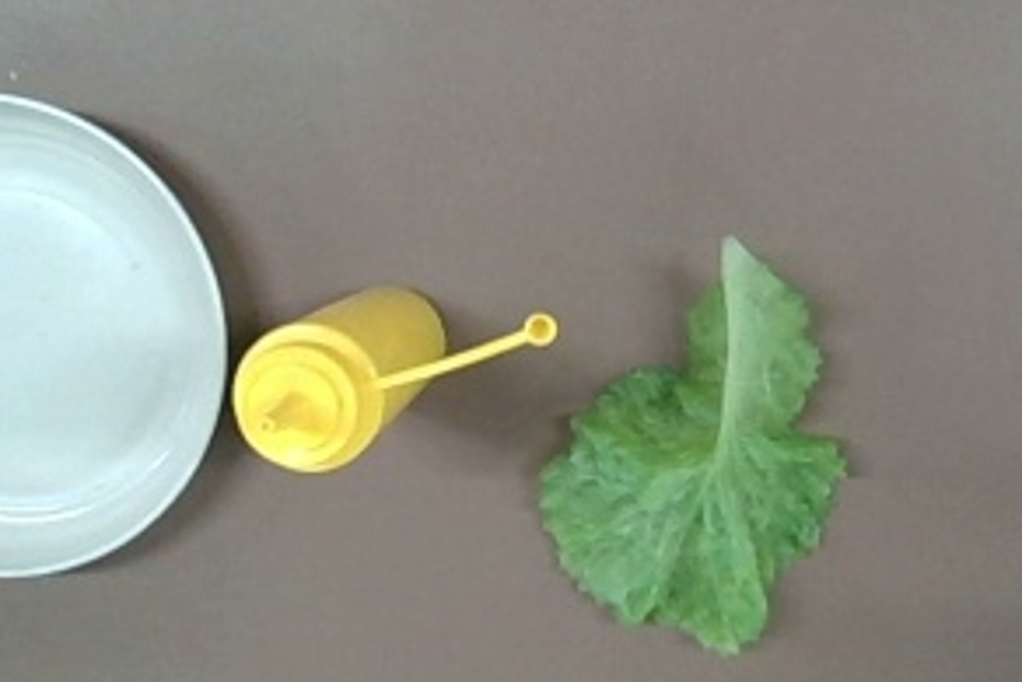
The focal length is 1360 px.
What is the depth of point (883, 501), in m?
0.568
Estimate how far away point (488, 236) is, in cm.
55.9
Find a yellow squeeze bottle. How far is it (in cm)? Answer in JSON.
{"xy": [330, 375], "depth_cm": 41.3}
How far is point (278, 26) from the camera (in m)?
0.551
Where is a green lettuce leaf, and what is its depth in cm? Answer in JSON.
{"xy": [687, 491], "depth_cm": 54.4}
